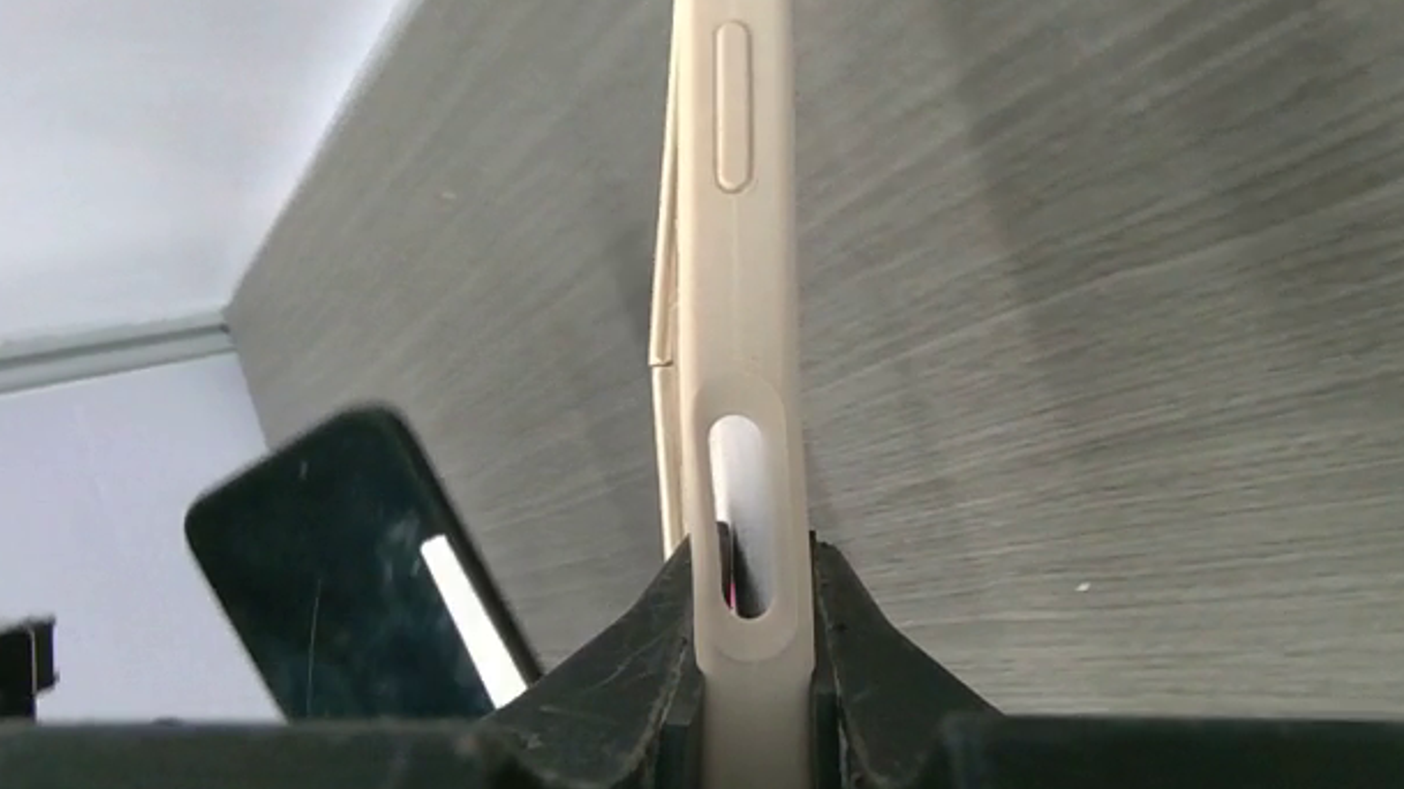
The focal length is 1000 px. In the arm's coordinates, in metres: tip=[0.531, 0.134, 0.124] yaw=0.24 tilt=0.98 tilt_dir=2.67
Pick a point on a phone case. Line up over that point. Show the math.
Phone case: pixel (731, 236)
Spot straight below the gripper: (1132, 424)
Error right in the picture ≈ 0.026 m (measured parallel to the ground, though from here the point appears left of the landing spot)
Error up in the picture ≈ 0.050 m
Picture right, in the arm's axes = (cos(yaw), sin(yaw)) = (cos(0.24), sin(0.24)) = (0.971, 0.238)
Picture up, in the arm's axes = (-sin(yaw), cos(yaw)) = (-0.238, 0.971)
Move = error right * picture right + error up * picture up = 0.026 * (0.971, 0.238) + 0.050 * (-0.238, 0.971) = (0.013, 0.055) m
Goal = tip + move = (0.531, 0.134) + (0.013, 0.055) = (0.544, 0.189) m
Length of the move = sqrt(0.013^2 + 0.055^2) = 0.057 m
Lined up to begin with (within 0.02 m)? 0.057 >= 0.02, so no
